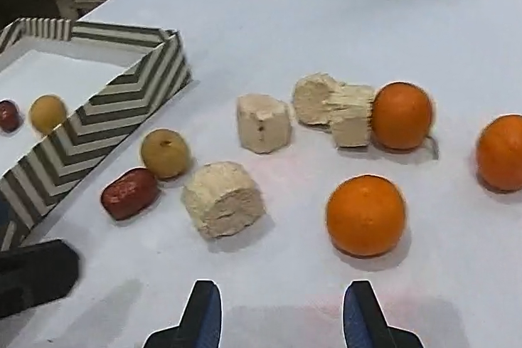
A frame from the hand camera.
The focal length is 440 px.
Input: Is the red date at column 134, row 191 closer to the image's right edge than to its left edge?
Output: No
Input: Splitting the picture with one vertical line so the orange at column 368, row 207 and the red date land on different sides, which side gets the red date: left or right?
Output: Left
